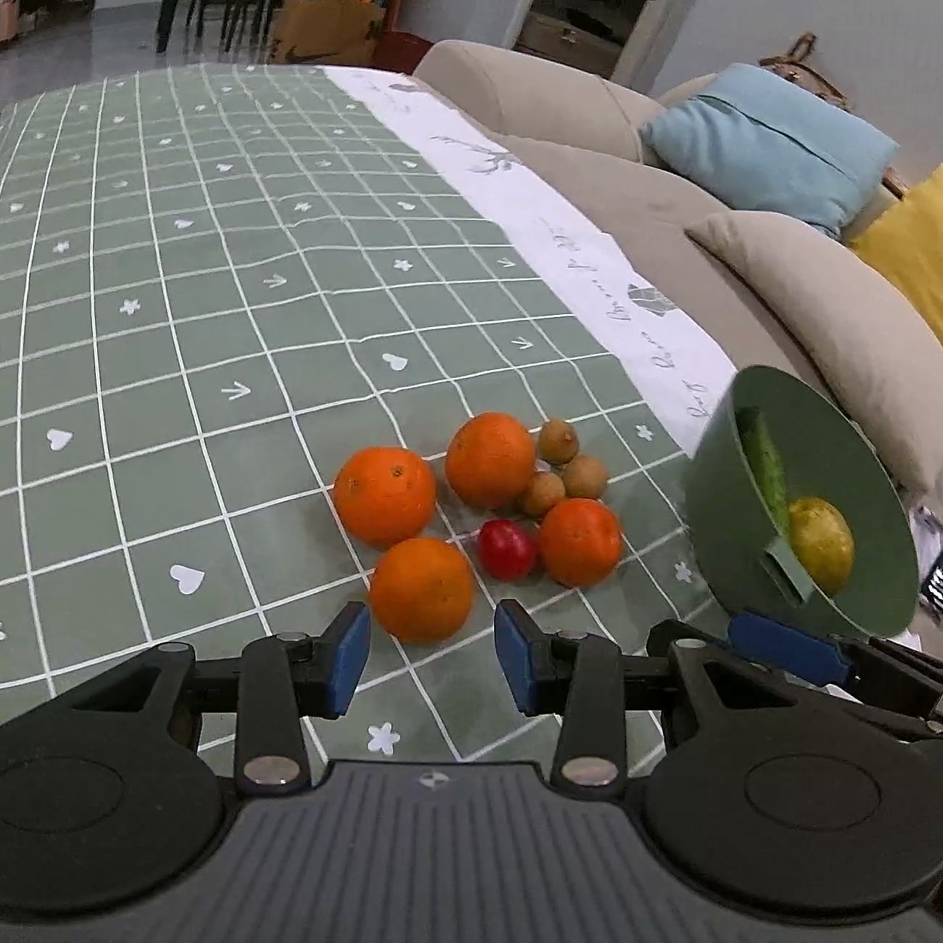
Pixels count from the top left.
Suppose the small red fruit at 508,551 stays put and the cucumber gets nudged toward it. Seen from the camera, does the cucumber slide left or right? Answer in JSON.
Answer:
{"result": "left"}
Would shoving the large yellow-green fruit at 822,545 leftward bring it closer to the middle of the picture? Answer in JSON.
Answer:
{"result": "yes"}
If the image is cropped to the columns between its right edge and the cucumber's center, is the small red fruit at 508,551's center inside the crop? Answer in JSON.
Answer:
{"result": "no"}
